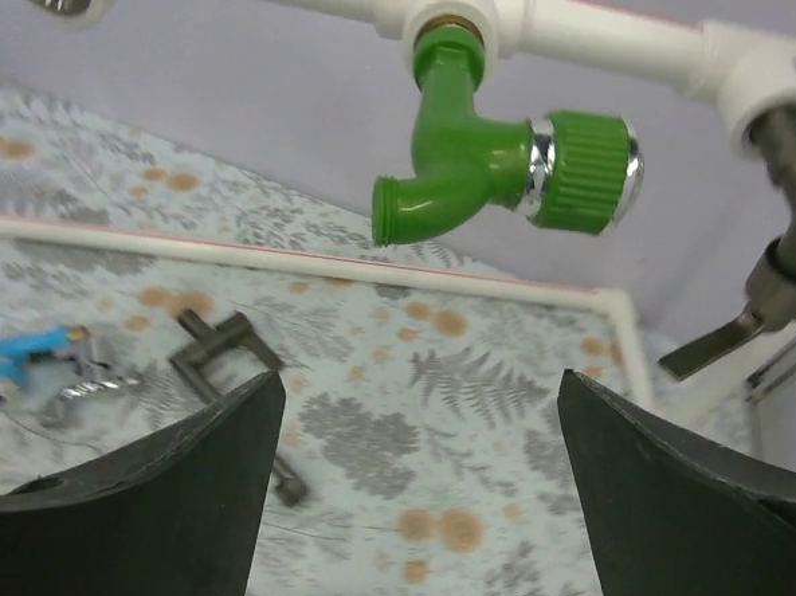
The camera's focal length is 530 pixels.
Q: With a depth crop keeping only points farther than some threshold, which of the white tee fitting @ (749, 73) or the green faucet could be kept while the other is removed? Format: JSON
A: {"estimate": "the white tee fitting"}
Q: Comparing closeness to the camera, which of these claims is accurate: the white tee fitting is nearer or the green faucet is nearer? Format: JSON
A: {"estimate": "the green faucet is nearer"}
Q: For someone standing across from the camera and looking straight back at it, is the green faucet to the right or left of the white tee fitting? Format: JSON
A: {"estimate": "right"}
Q: Between the white tee fitting and the green faucet, which would min() with key set to pixel x return, the white tee fitting or the green faucet? Format: JSON
A: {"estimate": "the green faucet"}
